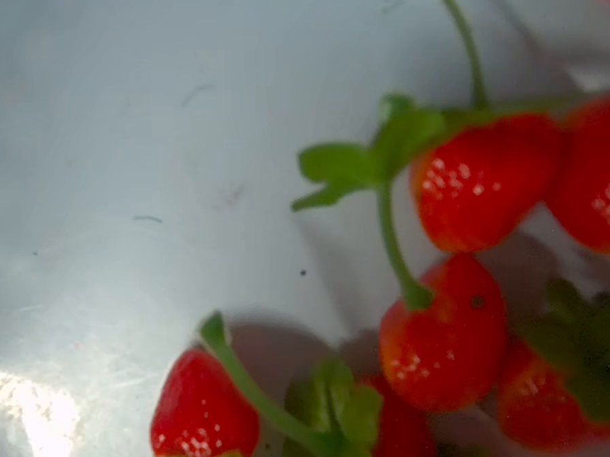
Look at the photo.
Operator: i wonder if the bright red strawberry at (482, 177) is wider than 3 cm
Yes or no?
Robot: No.
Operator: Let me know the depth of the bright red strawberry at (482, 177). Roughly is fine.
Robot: 7 cm.
